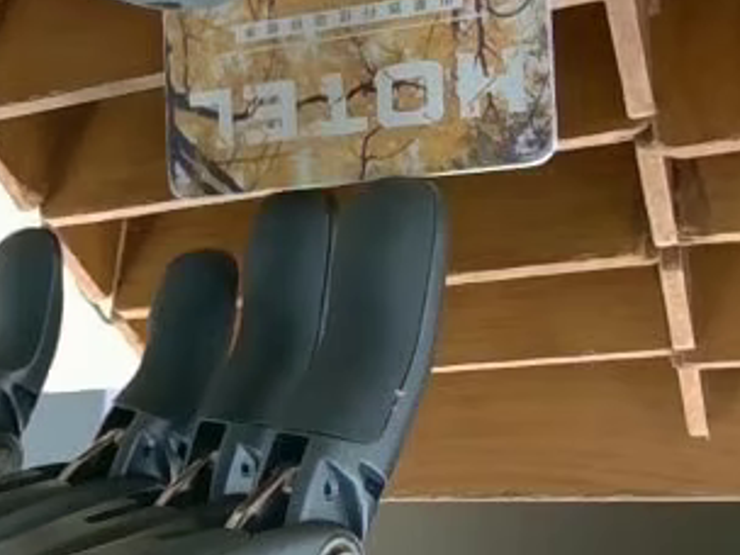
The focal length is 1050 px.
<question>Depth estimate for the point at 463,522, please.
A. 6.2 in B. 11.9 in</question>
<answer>B</answer>
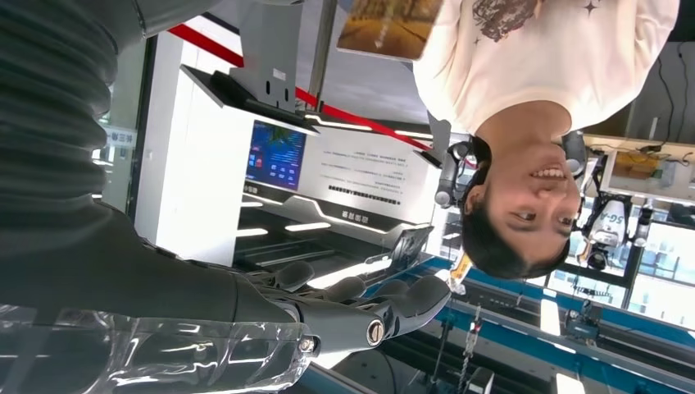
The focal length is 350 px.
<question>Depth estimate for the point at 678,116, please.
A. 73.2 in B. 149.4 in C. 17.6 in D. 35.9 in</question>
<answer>A</answer>
